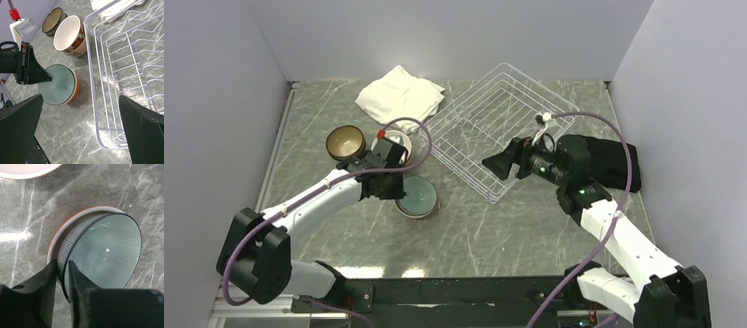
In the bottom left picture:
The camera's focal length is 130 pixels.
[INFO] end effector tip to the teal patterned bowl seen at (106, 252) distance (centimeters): 7.1
